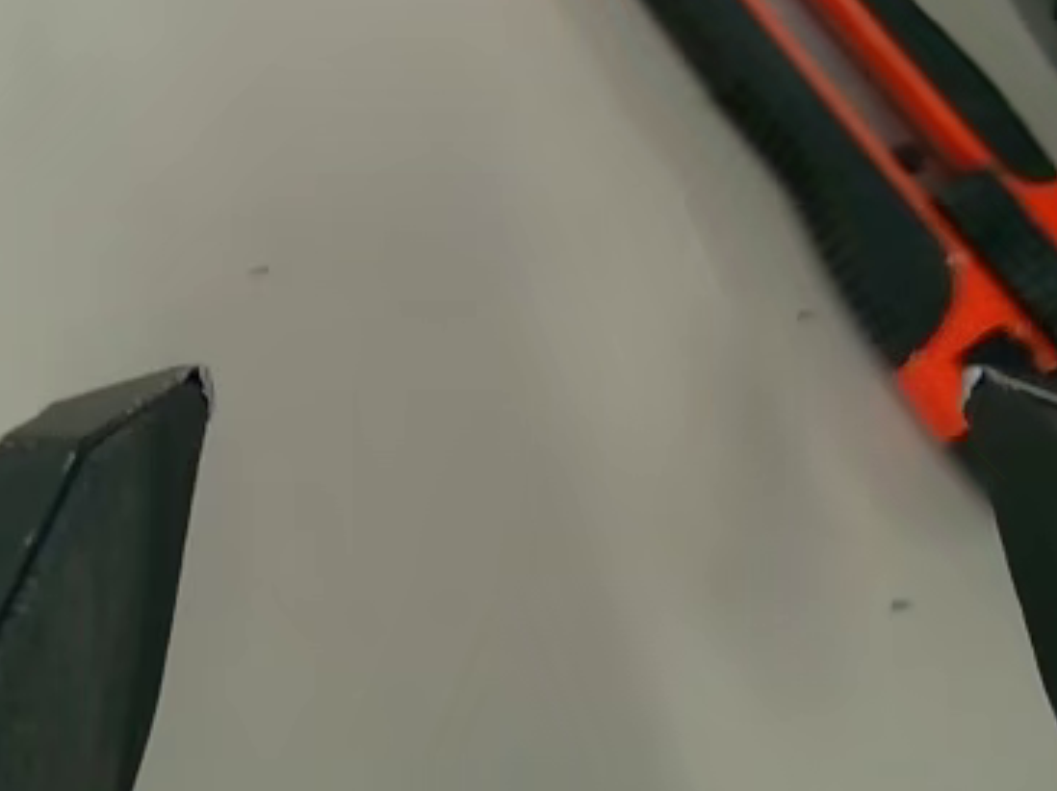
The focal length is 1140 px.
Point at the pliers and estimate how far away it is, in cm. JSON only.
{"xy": [971, 258], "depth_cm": 16.5}
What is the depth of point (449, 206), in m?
0.175
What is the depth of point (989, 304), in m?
0.163
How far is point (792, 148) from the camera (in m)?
0.174
